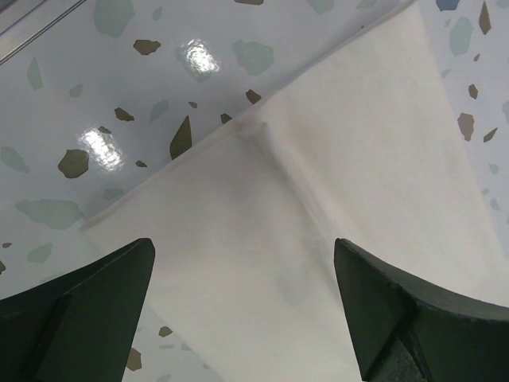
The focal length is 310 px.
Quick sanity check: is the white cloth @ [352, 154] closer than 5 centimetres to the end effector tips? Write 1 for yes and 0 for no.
0
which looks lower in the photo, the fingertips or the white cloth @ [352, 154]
the fingertips
